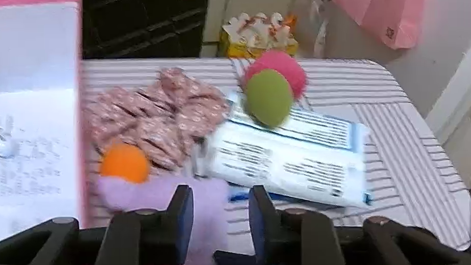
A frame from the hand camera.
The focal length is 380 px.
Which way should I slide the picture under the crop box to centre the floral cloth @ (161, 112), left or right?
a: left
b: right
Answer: b
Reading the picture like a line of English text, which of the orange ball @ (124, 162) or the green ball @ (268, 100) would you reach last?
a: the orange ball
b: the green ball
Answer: b
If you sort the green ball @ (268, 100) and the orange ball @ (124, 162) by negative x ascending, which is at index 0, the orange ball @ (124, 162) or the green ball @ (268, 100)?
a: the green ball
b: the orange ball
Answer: a
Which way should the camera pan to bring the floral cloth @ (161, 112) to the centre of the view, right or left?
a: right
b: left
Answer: b
